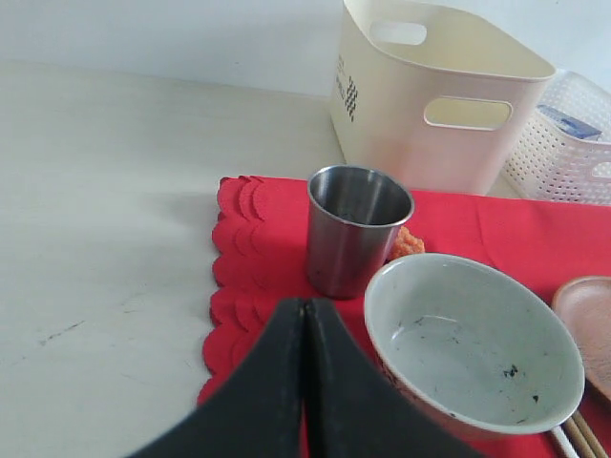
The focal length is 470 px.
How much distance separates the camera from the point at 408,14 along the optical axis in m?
0.595

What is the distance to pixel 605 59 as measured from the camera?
0.670 meters

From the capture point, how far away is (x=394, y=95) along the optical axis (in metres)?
0.421

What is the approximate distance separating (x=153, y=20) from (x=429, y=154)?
398mm

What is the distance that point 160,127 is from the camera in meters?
0.536

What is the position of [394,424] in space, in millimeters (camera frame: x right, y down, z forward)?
(13, 30, 66)

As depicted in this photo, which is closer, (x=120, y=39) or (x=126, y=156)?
(x=126, y=156)

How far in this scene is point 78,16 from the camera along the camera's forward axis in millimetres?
600

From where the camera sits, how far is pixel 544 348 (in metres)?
0.280

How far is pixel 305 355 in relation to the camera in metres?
0.098

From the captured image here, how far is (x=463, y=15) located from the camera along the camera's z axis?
583 mm

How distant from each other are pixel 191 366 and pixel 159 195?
0.188 metres

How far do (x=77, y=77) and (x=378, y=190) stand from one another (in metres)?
0.457

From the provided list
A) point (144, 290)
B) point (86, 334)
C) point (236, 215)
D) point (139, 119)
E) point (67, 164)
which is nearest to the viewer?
point (86, 334)

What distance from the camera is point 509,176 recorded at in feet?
1.762

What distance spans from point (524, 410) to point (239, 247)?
223 mm

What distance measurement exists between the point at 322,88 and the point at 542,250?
1.228 ft

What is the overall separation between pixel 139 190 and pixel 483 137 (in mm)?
323

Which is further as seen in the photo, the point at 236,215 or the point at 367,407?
the point at 236,215

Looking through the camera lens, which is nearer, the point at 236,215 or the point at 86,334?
the point at 86,334

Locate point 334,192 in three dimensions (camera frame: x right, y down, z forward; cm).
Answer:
(2.3, -1.2, 35.1)

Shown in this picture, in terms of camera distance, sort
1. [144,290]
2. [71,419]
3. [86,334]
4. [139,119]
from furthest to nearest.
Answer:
[139,119], [144,290], [86,334], [71,419]

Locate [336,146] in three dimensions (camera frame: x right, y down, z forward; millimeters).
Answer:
(39, -73, 557)
